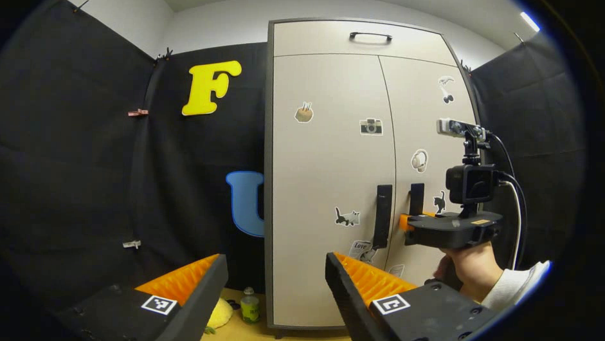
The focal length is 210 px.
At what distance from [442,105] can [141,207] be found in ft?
3.87

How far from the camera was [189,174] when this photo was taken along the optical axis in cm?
79.0

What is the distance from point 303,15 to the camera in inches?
36.68

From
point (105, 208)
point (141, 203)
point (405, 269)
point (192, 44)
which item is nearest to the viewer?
point (405, 269)

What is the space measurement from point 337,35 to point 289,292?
72.3cm

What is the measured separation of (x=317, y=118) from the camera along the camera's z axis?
1.343 ft

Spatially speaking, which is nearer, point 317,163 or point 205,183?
point 317,163

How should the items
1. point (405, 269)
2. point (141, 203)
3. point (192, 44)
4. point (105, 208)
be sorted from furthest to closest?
point (192, 44) > point (141, 203) > point (105, 208) > point (405, 269)

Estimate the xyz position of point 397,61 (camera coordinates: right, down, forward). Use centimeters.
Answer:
(24.8, -29.8, 40.5)

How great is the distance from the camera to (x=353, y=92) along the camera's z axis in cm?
40.8

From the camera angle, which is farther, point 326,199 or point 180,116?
point 180,116

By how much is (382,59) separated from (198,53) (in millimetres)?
925

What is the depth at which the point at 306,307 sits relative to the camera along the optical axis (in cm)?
40.2

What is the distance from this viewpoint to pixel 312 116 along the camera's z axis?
0.41 metres

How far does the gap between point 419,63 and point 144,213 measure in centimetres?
120.5

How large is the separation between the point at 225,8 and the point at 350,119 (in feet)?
4.55

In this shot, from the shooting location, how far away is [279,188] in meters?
0.41

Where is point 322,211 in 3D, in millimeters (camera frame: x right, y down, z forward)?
(41, 94, 404)

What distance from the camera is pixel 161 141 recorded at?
2.511 ft

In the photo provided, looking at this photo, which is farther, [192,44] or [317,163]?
[192,44]

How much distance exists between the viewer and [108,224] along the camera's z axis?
53.0cm

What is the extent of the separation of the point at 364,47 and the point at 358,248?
52.7 cm

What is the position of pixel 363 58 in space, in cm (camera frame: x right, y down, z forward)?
(15.7, -29.9, 41.0)
